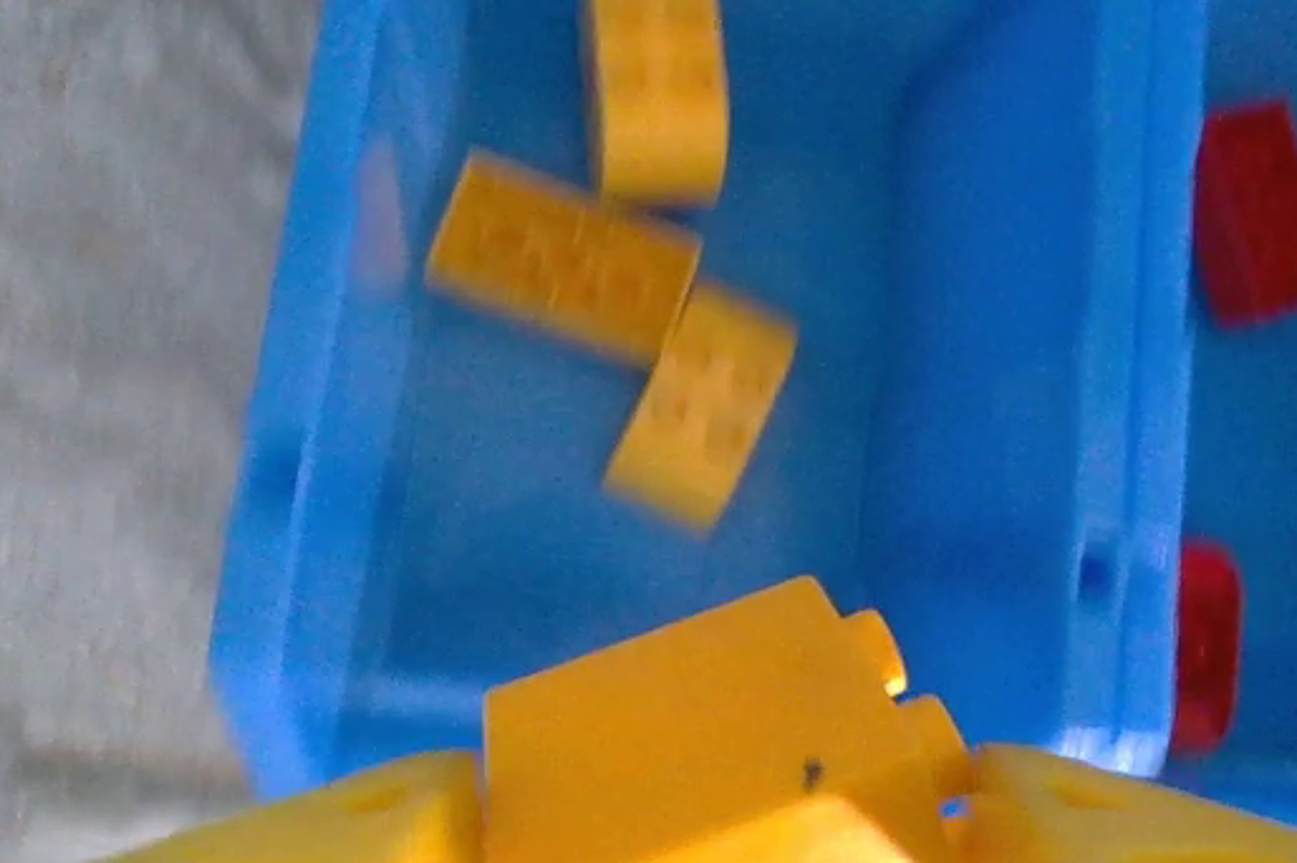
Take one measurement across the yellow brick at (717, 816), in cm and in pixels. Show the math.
Real size ≈ 3.9 cm
Opposite edges: (485, 830), (943, 803)
Size in pixels = √((943 − 485)² + (830 − 803)²) = 459 px
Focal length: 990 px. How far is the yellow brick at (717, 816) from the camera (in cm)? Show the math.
Distance from the camera = focal length × real size / size in pixels = 990 × 3.9 / 459 = 8.4 cm
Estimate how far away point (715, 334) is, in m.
0.263
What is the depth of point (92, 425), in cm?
25.3
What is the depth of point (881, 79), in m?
0.293
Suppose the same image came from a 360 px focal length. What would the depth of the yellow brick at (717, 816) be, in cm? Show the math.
Distance from the camera = focal length × real size / size in pixels = 360 × 3.9 / 459 = 3.1 cm
